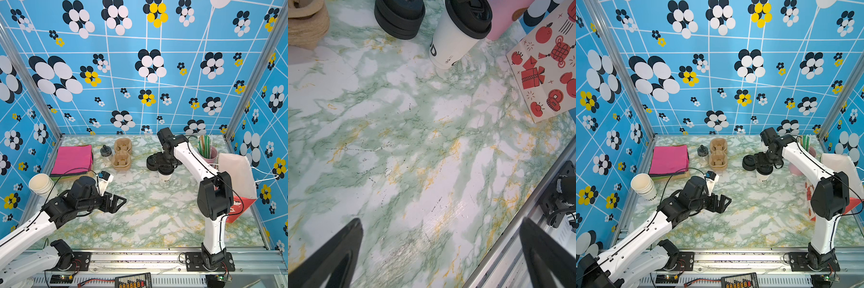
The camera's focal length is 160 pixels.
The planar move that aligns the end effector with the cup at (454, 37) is 2.6 centimetres to the right and 10.0 centimetres up.
